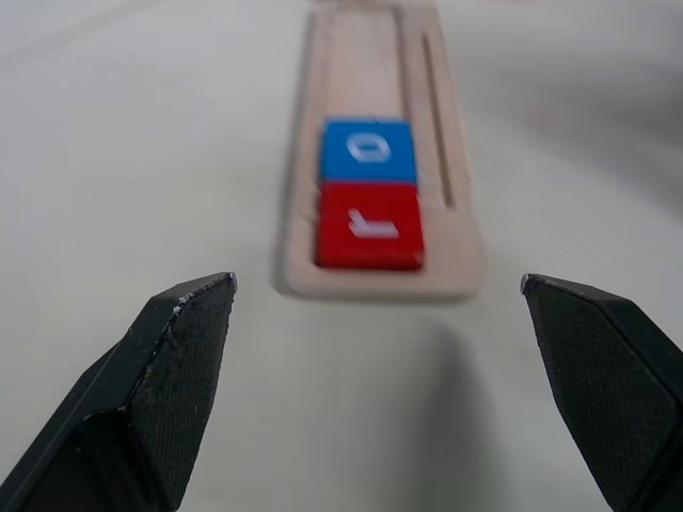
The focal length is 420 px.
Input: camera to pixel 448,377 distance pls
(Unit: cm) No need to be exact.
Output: 11
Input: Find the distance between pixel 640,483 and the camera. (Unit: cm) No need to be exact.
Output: 6
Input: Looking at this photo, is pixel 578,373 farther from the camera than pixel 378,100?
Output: No.
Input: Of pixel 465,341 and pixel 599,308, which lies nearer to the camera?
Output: pixel 599,308
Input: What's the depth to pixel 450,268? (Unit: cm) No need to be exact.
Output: 12
